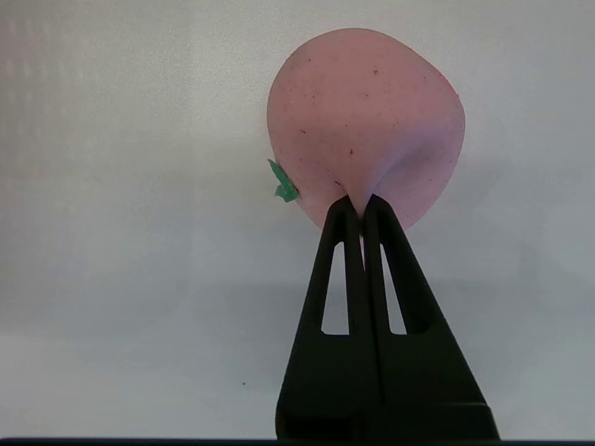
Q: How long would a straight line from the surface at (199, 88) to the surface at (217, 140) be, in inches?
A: Somewhere around 0.8 in.
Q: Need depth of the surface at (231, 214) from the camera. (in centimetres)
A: 16.7 cm, roughly.
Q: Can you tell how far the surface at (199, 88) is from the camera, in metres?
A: 0.160 m or so.
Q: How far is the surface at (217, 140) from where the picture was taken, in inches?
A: Somewhere near 6.4 in.
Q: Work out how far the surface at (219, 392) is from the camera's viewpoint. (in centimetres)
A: Looks like 17.8 cm.
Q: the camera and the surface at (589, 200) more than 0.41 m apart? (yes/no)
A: No.
